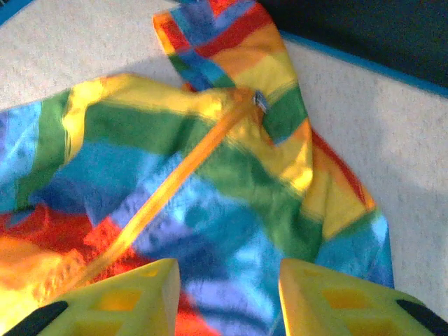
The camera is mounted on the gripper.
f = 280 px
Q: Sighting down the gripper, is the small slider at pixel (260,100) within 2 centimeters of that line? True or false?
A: false
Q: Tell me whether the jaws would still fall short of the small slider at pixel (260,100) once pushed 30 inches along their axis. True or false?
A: false
